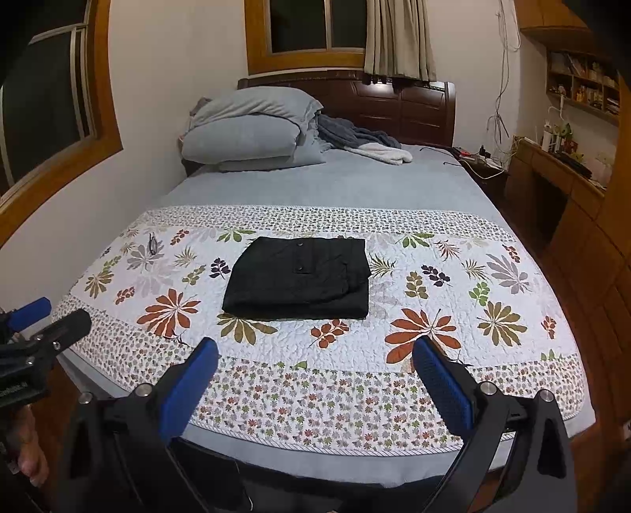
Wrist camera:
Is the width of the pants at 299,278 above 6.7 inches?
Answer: Yes.
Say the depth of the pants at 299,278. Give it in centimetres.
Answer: It's roughly 55.3 centimetres from the lens.
